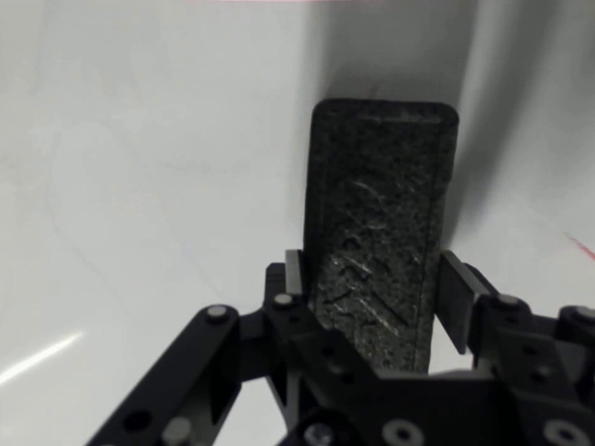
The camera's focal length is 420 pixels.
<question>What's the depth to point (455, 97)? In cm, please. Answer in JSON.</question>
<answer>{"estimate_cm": 18.0}</answer>
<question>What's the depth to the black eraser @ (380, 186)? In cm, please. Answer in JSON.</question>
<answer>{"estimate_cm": 15.3}</answer>
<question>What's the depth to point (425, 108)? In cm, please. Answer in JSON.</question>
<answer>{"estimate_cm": 15.0}</answer>
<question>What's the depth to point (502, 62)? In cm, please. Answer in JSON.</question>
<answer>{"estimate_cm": 17.3}</answer>
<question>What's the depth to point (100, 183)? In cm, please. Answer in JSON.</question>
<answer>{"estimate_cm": 22.1}</answer>
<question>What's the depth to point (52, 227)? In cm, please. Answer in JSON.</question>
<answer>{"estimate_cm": 23.3}</answer>
